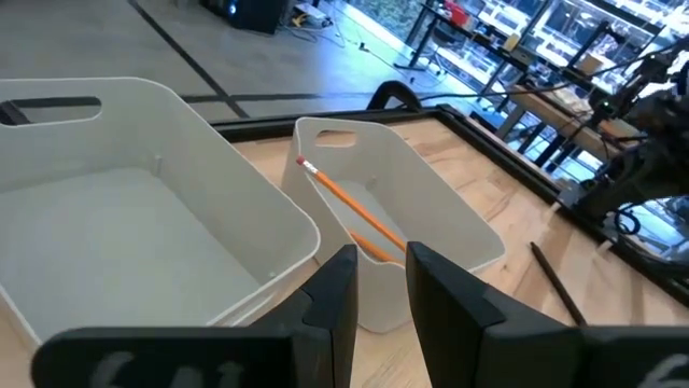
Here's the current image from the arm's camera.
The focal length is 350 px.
Question: In terms of distance from the camera, does the surface at (334, 215) exceed the surface at (135, 18)? Answer yes or no.
Answer: No.

Question: In terms of distance from the camera, does the surface at (268, 85) exceed the surface at (88, 79)? Answer yes or no.
Answer: Yes.

Question: In terms of distance from the camera, does the surface at (55, 46) exceed the surface at (31, 110)? Answer yes or no.
Answer: Yes.

Question: How far would I have to move to get from the surface at (268, 85) to the surface at (88, 79) in a straight line?
Answer: 2366 millimeters.

Question: So how far away from us is the surface at (129, 79) in this picture?
Answer: 251 millimeters.

